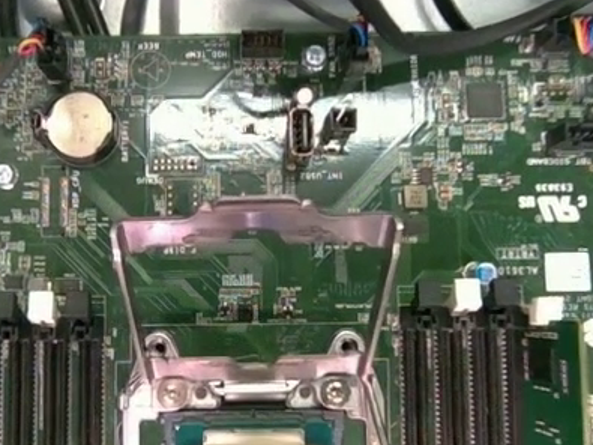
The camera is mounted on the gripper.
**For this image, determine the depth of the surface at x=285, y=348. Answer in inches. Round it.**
7 inches

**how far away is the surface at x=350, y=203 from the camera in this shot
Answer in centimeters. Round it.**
18 centimeters

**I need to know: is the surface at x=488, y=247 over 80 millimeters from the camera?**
yes

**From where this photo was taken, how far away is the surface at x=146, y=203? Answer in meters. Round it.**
0.18 meters

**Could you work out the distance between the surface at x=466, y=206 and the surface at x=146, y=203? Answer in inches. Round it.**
4 inches

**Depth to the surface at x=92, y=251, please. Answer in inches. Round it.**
7 inches

